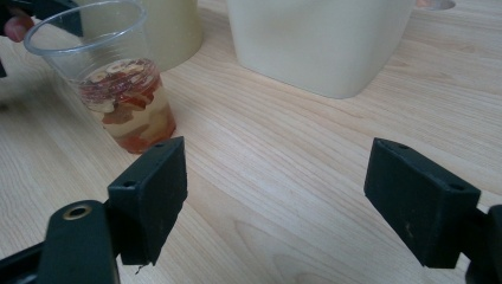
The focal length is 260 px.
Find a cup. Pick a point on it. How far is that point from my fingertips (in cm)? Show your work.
Where the fingertips would meet: pixel (271, 156), depth ≈ 11.2 cm
Cup: pixel (124, 94), depth ≈ 16.5 cm
Ahead = object depth - fingertip depth = 16.5 - 11.2 = 5.3 cm
Right of the fingertips ≈ -9.0 cm
Down from the fingertips ≈ -3.7 cm
Straight-line distance = sqrt(ahead^2 + right^2 + down^2) = sqrt(5.3^2 + (-9.0)^2 + (-3.7)^2) = 11.1 cm
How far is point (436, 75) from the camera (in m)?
0.236
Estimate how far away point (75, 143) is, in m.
0.221
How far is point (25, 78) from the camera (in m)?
0.310
